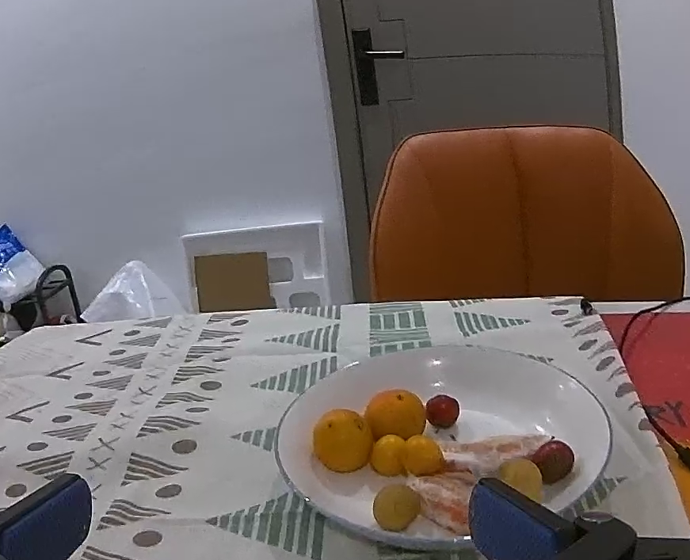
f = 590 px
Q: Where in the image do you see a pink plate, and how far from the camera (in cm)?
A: no pink plate visible
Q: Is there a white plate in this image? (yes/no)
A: yes
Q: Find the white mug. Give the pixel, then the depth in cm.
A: no white mug in this image
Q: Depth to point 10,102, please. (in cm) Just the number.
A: 182.2
